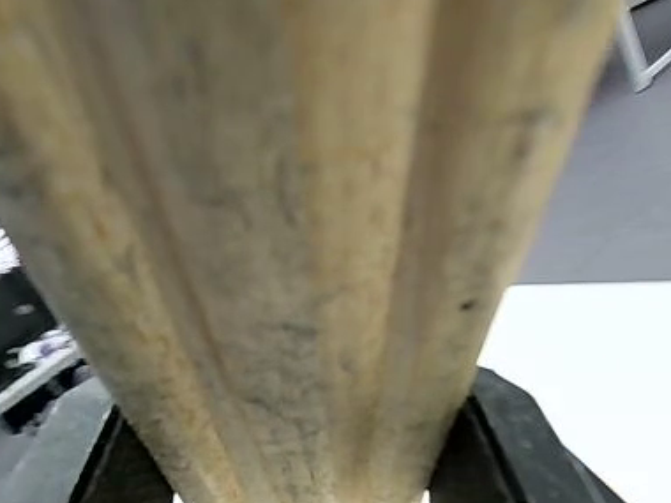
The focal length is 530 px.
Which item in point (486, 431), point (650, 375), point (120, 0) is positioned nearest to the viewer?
point (120, 0)

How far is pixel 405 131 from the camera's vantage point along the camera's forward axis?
0.045m

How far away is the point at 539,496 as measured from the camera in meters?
0.056

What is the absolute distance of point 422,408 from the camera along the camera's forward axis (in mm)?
65

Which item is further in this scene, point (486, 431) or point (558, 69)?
point (486, 431)

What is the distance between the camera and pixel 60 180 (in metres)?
0.043

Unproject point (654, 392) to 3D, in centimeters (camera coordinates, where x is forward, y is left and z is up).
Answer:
(38.0, -22.3, -10.0)

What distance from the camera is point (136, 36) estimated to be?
1.50 inches

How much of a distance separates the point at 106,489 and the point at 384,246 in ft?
0.137

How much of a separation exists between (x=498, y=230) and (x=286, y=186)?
0.020 m

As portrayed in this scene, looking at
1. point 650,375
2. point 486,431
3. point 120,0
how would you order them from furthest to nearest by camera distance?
point 650,375 → point 486,431 → point 120,0

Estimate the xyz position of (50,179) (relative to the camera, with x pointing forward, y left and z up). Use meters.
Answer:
(0.043, 0.023, 0.006)

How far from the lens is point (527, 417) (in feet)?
0.221

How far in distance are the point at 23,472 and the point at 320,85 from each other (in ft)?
0.175

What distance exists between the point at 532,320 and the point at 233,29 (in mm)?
548

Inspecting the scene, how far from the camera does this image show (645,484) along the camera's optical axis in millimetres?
319

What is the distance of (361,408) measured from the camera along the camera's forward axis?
0.062 meters

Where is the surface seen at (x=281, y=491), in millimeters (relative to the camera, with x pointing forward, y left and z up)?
(72, 8, -34)

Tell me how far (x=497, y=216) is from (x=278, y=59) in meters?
0.024

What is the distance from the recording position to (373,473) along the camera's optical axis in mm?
74

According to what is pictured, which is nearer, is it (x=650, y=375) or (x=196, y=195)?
(x=196, y=195)

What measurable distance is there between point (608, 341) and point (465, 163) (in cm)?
46.7
